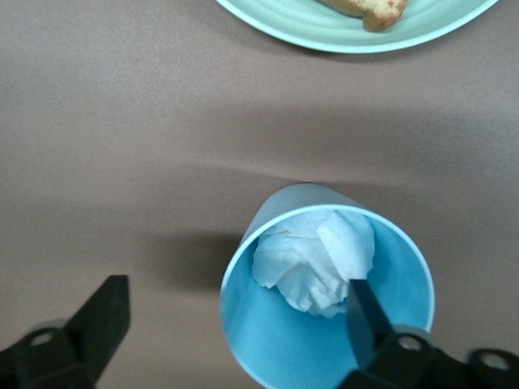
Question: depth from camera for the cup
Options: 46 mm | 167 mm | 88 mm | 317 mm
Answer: 167 mm

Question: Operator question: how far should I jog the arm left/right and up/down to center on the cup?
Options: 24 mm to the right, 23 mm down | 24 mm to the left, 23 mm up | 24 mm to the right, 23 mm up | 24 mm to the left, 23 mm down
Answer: 24 mm to the right, 23 mm down

